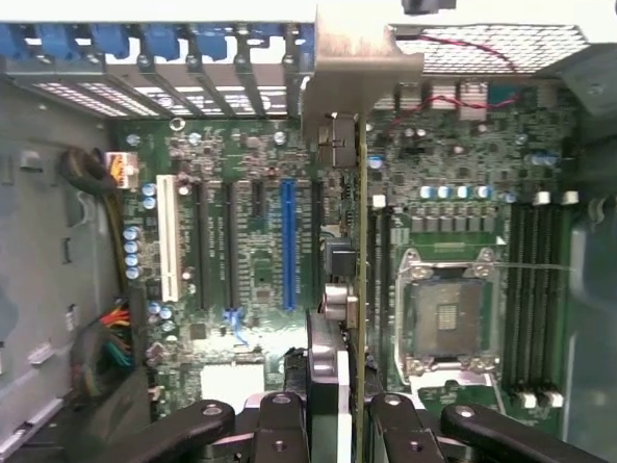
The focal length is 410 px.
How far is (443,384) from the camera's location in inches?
11.46

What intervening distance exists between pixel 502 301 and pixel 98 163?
0.950 ft

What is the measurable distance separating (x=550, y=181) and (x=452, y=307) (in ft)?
0.376

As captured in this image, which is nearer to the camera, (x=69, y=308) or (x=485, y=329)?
(x=69, y=308)

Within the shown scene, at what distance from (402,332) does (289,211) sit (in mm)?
120

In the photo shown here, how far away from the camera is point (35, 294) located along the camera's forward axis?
0.200m

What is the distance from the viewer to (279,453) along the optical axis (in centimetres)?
8.0

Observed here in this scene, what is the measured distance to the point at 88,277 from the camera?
250 mm

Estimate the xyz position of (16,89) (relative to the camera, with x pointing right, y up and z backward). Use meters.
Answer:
(-0.134, 0.065, -0.187)

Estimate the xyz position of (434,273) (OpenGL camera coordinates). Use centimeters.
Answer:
(9.1, -3.0, -29.4)

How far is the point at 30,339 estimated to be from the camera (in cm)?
19.5

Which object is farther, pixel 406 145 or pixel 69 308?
pixel 406 145

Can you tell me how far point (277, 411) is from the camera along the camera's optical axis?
0.099 m

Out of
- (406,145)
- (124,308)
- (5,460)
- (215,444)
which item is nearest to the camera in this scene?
(215,444)

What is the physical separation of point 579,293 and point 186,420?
0.299m

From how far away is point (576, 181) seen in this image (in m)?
0.290

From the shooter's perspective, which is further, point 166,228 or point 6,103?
point 166,228

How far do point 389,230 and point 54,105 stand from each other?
8.49 inches

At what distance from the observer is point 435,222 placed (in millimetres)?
286

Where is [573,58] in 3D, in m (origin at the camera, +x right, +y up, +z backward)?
(0.140, 0.091, -0.217)

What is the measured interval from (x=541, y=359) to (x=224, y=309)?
0.239 meters

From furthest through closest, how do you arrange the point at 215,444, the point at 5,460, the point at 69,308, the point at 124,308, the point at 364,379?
the point at 124,308, the point at 69,308, the point at 5,460, the point at 364,379, the point at 215,444

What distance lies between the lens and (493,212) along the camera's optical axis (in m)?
0.294
